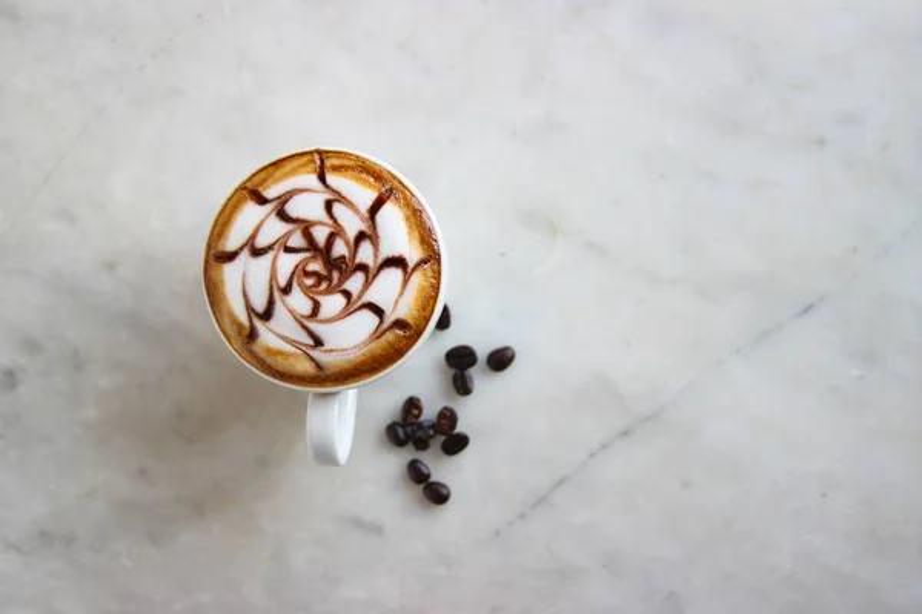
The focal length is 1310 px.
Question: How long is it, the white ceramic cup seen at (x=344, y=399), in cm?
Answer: 10.9 cm

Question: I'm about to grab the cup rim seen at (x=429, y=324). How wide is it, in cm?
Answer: 9.0 cm

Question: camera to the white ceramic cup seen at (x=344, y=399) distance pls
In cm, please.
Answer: 51.7 cm

